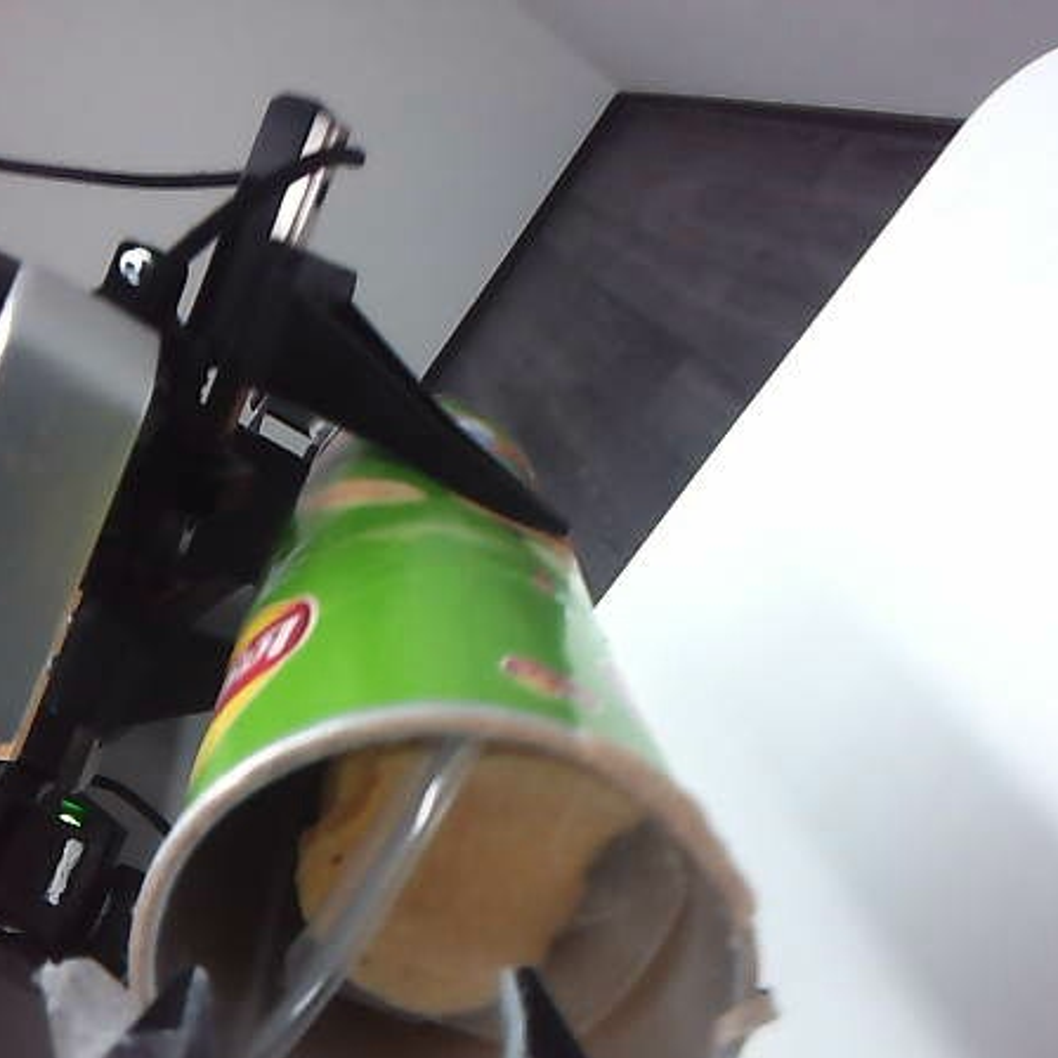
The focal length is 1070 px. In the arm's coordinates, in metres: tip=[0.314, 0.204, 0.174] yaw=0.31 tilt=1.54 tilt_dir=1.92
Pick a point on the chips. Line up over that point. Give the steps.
Chips: pixel (466, 863)
Where the gripper would land: right of the image
Gap right in the image ≈ -0.018 m
Gap up in the image ≈ 0.039 m
Image right, in the arm's axes = (cos(yaw), sin(yaw)) = (cos(0.31), sin(0.31)) = (0.952, 0.305)
Image up, in the arm's axes = (-sin(yaw), cos(yaw)) = (-0.305, 0.952)
Move = gap right · image right + gap up · image up = -0.018 · (0.952, 0.305) + 0.039 · (-0.305, 0.952) = (-0.029, 0.032) m
Goal = tip + move = (0.314, 0.204) + (-0.029, 0.032) = (0.285, 0.236) m
Length of the move = √((-0.029)² + 0.032²) = 0.043 m
Already lined up (within 0.02 m)? 0.043 ≥ 0.02, so no
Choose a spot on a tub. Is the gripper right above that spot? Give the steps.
Tub: pixel (421, 615)
Where the gripper would land: right of the image
Gap right in the image ≈ -0.004 m
Gap up in the image ≈ 0.061 m
Image right, in the arm's axes = (cos(yaw), sin(yaw)) = (cos(0.31), sin(0.31)) = (0.952, 0.305)
Image up, in the arm's axes = (-sin(yaw), cos(yaw)) = (-0.305, 0.952)
Move = gap right · image right + gap up · image up = -0.004 · (0.952, 0.305) + 0.061 · (-0.305, 0.952) = (-0.022, 0.057) m
Goal = tip + move = (0.314, 0.204) + (-0.022, 0.057) = (0.292, 0.261) m
Length of the move = √((-0.022)² + 0.057²) = 0.061 m
Lined up (within 0.02 m)? 0.061 ≥ 0.02, so no
